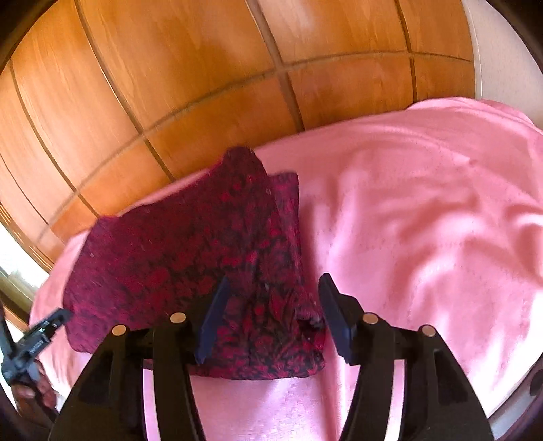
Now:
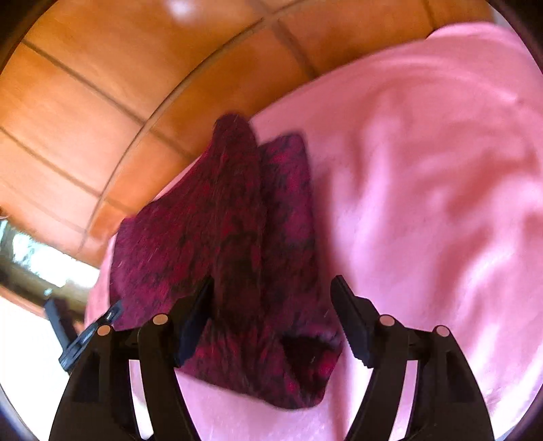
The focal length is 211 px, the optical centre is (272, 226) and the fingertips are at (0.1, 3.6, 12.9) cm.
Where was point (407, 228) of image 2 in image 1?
[370, 245]
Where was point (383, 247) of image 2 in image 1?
[351, 257]
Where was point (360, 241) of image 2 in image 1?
[333, 252]
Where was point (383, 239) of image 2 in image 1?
[351, 252]
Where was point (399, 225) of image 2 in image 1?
[364, 243]
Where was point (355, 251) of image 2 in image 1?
[329, 259]
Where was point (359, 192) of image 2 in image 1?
[334, 218]
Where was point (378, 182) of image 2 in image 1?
[349, 214]
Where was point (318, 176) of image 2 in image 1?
[302, 206]
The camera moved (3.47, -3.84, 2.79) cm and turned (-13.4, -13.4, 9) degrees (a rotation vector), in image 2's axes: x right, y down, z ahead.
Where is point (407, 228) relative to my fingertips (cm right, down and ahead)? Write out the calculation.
Match in image 1: (370, 245)
Lens distortion: significant, but it mostly cancels in the depth
With the camera's turn undone = (370, 245) rotated by (13.4, 13.4, -9) degrees = (439, 172)
Disparity in y = 172 − 228 = -56 px
Pixels from centre = 172 − 226 = -54 px
Depth = (focal length × move down − pixels from centre × move ahead) / disparity = (211 × (-3.84) − (-54) × 2.79) / (-56) = (-810.24 − (-150.66)) / (-56) = -659.58 / (-56) = 11.8 cm
Right of the camera ≈ 8.9 cm
Down from the camera ≈ 0.1 cm
From the fingertips = (right, down, depth) − fingertips = (8.9, 0.1, 11.8) − (0.1, 3.6, 12.9) = (8.8, -3.5, -1.1) cm
Would the fingertips close on that exact spot? no
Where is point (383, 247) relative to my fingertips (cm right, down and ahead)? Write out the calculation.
Match in image 1: (351, 257)
Lens distortion: significant, but it mostly cancels in the depth
With the camera's turn undone = (351, 257) rotated by (13.4, 13.4, -9) degrees = (414, 189)
Disparity in y = 189 − 247 = -58 px
Pixels from centre = 189 − 226 = -37 px
Depth = (focal length × move down − pixels from centre × move ahead) / disparity = (211 × (-3.84) − (-37) × 2.79) / (-58) = (-810.24 − (-103.23)) / (-58) = -707.01 / (-58) = 12.2 cm
Right of the camera ≈ 7.1 cm
Down from the camera ≈ 1.3 cm
From the fingertips = (right, down, depth) − fingertips = (7.1, 1.3, 12.2) − (0.1, 3.6, 12.9) = (7.0, -2.3, -0.7) cm
Would the fingertips close on that exact spot? no
